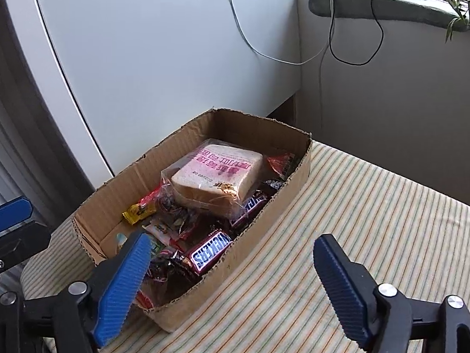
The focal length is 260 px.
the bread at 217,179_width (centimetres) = 8.1
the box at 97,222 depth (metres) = 0.287
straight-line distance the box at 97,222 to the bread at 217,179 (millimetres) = 160
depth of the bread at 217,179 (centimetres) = 26.8
